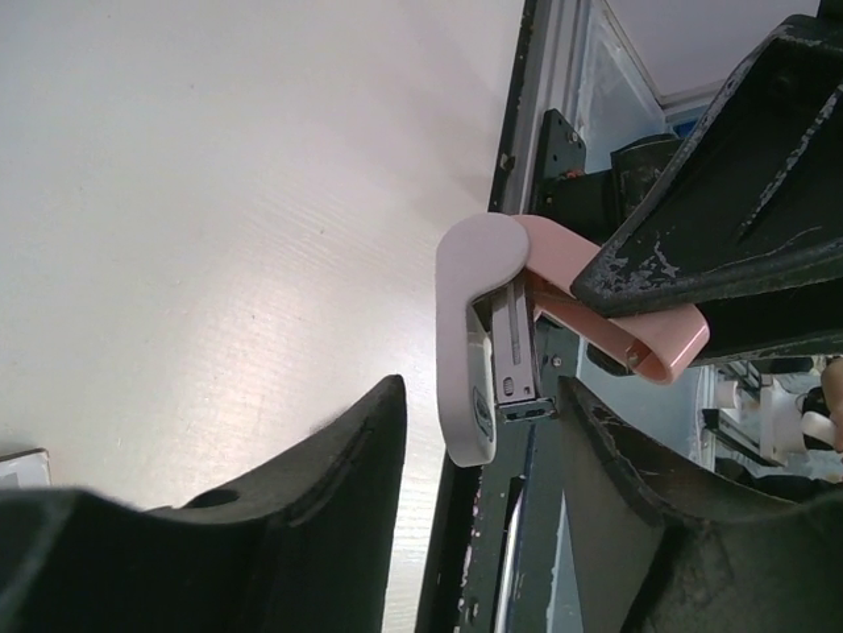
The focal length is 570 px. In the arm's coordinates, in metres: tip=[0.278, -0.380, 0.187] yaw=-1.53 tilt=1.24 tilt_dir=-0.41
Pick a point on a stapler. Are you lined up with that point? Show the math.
Stapler: at (513, 257)
Where the gripper would land if lowered vertically: (480, 387)
Offset right in the image ≈ 0.002 m
Offset up in the image ≈ 0.034 m
Image right, in the arm's axes = (cos(yaw), sin(yaw)) = (cos(-1.53), sin(-1.53)) = (0.041, -0.999)
Image up, in the arm's axes = (-sin(yaw), cos(yaw)) = (0.999, 0.041)
Move = offset right × image right + offset up × image up = 0.002 × (0.041, -0.999) + 0.034 × (0.999, 0.041) = (0.034, -0.001) m
New position = tip + move = (0.278, -0.380) + (0.034, -0.001) = (0.312, -0.381) m
Length of the move = √(0.034² + (-0.001)²) = 0.034 m
Lined up (within 0.02 m)? 0.034 ≥ 0.02, so no
